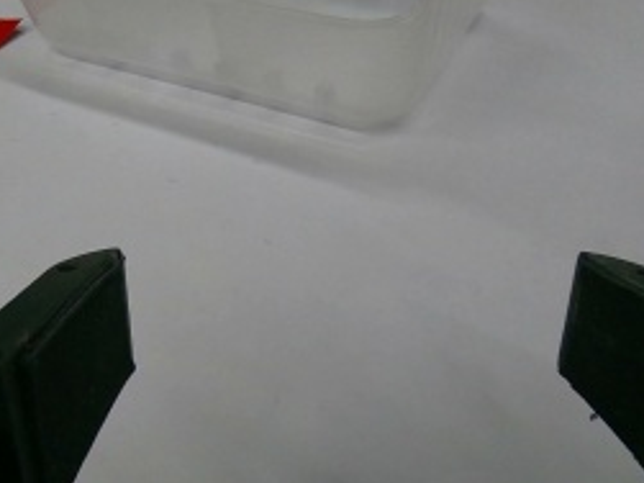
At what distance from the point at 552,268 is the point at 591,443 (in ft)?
0.189

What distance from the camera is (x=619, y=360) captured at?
3.43 inches

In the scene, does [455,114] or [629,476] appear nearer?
[629,476]

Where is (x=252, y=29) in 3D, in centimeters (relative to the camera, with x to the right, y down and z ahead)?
(-2.7, -8.2, 21.7)

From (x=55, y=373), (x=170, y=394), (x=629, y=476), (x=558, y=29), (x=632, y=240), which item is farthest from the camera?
(x=558, y=29)

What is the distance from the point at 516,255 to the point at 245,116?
13.0cm

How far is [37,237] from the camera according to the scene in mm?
206

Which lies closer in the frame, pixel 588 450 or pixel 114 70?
pixel 588 450

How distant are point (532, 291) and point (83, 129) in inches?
7.90

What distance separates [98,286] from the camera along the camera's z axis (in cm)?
8.3

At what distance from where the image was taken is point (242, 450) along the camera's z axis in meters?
0.147

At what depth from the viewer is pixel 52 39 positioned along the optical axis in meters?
0.289

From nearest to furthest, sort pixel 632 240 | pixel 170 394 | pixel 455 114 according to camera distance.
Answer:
pixel 170 394 < pixel 632 240 < pixel 455 114

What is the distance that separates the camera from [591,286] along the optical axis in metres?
0.093

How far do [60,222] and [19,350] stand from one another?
0.530 ft

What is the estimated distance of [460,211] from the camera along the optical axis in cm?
20.2

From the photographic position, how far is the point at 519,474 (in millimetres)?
140

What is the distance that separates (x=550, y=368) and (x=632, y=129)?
119 millimetres

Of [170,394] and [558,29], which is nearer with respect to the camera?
[170,394]

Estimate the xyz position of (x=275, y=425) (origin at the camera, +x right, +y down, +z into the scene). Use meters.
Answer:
(-0.013, 0.051, 0.152)

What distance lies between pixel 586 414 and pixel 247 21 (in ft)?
0.579

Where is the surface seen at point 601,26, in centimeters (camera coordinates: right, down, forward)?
(13.5, -10.4, 27.9)

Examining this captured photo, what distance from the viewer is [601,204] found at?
0.656ft
